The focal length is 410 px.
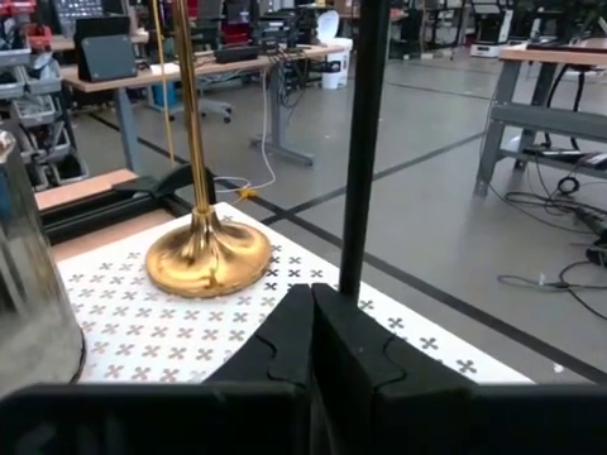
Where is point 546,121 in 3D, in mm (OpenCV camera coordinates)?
(1258, -549, 2233)

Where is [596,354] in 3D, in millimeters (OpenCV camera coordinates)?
(1017, 444, 1508)

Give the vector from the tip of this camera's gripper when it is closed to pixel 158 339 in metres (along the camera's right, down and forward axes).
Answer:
(-0.063, 0.029, 0.060)

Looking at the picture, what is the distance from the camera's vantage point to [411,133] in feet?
12.49

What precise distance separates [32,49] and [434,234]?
2097mm

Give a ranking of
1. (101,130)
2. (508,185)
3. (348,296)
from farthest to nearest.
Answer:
(101,130), (508,185), (348,296)

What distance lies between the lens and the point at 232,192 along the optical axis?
260.5 cm

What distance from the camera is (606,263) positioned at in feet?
6.50

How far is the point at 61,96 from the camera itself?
181.9cm

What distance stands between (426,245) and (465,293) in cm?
39.3

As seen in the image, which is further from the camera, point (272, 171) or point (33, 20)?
point (272, 171)

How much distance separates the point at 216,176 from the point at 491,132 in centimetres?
173.6

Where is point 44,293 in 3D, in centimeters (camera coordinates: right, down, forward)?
(-8.7, 2.2, 13.0)

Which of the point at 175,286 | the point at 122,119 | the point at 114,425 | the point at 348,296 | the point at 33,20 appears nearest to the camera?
the point at 114,425

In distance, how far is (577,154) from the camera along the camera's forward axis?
2.42 m

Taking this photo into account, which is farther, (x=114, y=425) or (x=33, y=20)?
(x=33, y=20)

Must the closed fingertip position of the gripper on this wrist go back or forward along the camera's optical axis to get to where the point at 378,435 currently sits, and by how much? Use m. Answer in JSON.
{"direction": "back", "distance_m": 0.052}

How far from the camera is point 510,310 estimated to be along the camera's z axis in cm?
170.1

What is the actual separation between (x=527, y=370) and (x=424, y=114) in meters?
3.29

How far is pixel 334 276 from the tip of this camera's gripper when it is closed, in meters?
0.10

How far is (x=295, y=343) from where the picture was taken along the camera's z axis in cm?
7.1

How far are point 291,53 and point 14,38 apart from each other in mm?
1611

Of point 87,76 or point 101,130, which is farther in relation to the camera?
point 101,130

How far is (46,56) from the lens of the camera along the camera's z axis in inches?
67.77

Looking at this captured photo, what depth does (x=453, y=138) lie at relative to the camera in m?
3.64

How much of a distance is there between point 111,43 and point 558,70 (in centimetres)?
248.4

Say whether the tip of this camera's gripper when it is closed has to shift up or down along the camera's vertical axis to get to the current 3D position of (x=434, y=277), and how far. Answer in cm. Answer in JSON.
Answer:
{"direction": "down", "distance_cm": 20.4}
